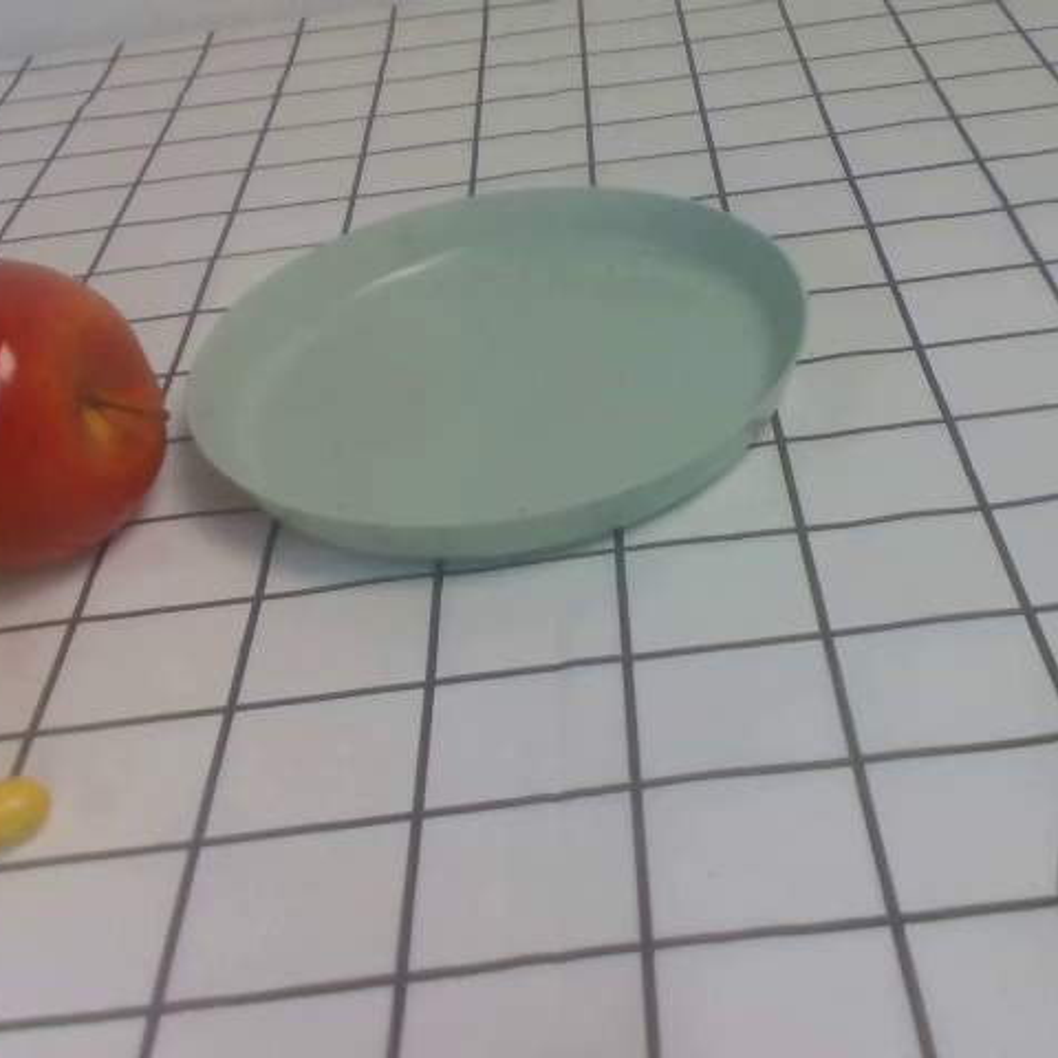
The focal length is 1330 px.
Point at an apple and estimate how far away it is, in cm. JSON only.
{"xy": [45, 408], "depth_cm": 34.3}
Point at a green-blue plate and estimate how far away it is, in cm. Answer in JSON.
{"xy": [497, 364], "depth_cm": 43.2}
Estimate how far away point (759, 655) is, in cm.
33.1
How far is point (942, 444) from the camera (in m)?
0.386
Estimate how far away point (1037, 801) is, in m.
0.293
